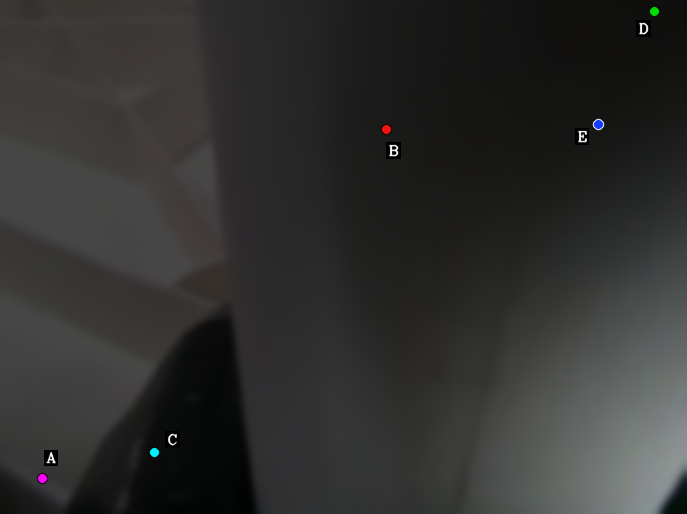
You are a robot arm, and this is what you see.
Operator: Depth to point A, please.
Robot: 16.4 cm.
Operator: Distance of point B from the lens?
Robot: 4.8 cm.
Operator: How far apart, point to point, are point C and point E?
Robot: 4.7 cm.
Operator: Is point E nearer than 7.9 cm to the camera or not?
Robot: Yes.
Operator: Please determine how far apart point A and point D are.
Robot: 17.2 cm.
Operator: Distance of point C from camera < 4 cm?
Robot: No.
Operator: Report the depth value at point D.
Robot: 4.1 cm.
